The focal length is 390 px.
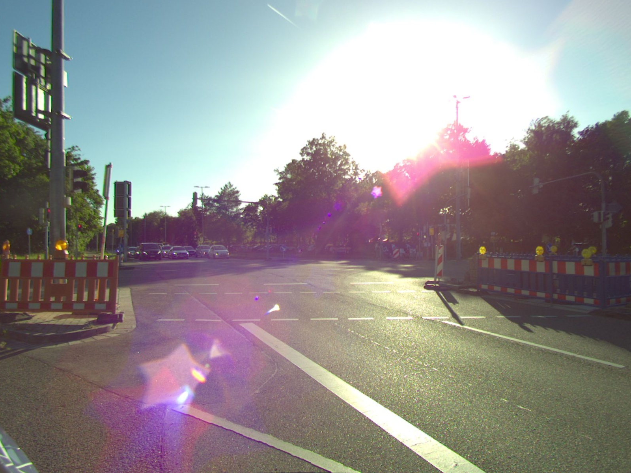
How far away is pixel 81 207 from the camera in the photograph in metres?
45.2

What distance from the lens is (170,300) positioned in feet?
32.4

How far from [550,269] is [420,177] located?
51.1 m

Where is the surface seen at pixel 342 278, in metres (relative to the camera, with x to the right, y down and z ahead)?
(1.12, 1.69, 16.52)

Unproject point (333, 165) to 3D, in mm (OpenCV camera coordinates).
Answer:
(2538, -10005, 57238)

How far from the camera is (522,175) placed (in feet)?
154

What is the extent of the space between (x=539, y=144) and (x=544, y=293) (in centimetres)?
5142

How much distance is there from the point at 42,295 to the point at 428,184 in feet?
161

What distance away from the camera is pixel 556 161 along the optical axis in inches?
1874

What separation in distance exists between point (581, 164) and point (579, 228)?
895cm

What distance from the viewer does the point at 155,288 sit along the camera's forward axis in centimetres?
1282

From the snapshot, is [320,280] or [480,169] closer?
[320,280]

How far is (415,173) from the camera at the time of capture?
5882cm

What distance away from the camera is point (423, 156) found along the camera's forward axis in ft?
198

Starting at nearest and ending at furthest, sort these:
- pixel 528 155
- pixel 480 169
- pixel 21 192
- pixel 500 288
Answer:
pixel 500 288, pixel 21 192, pixel 480 169, pixel 528 155

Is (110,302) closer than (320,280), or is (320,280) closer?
(110,302)

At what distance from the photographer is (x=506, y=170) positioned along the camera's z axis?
49506mm

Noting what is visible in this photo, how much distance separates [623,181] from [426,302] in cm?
4786

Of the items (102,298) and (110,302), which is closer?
(110,302)

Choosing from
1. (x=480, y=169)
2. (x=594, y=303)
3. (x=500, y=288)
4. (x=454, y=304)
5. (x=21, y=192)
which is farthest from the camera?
(x=480, y=169)

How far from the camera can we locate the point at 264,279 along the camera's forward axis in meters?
15.9

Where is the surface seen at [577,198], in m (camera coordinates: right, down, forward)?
(29.44, -4.18, 45.12)

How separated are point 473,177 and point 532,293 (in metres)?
41.5
